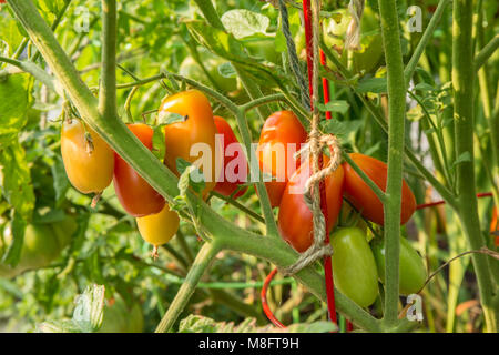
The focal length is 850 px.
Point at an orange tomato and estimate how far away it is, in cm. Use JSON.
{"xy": [192, 134], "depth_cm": 56.3}
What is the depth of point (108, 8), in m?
0.503
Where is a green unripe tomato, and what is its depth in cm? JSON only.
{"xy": [354, 266], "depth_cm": 59.0}
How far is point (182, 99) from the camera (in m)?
0.569
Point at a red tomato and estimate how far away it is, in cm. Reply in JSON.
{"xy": [301, 211], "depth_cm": 58.1}
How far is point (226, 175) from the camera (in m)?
0.603
